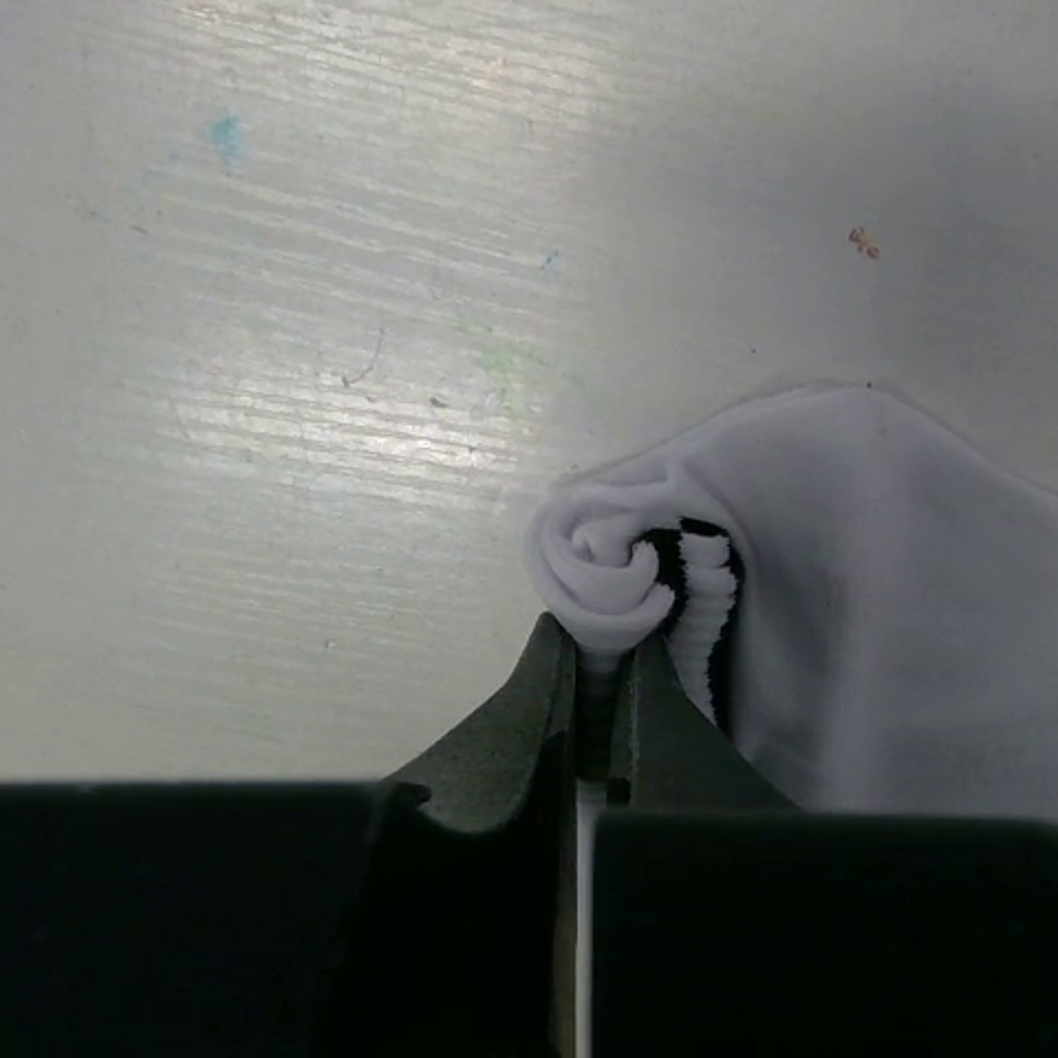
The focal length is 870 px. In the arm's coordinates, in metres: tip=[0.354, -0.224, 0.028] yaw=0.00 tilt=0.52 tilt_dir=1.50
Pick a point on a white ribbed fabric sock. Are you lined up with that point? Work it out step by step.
White ribbed fabric sock: at (962, 644)
Going straight down, the gripper lands at: (613, 594)
Offset right in the image ≈ 0.067 m
Offset up in the image ≈ -0.009 m
Image right, in the arm's axes = (cos(yaw), sin(yaw)) = (cos(0.00), sin(0.00)) = (1.000, 0.000)
Image up, in the arm's axes = (-sin(yaw), cos(yaw)) = (0.000, 1.000)
Move = offset right * image right + offset up * image up = 0.067 * (1.000, 0.000) + (-0.009) * (0.000, 1.000) = (0.067, -0.009) m
Goal = tip + move = (0.354, -0.224) + (0.067, -0.009) = (0.421, -0.233) m
Distance to move = sqrt(0.067^2 + (-0.009)^2) = 0.068 m
Lined up (within 0.02 m)? 0.068 >= 0.02, so no
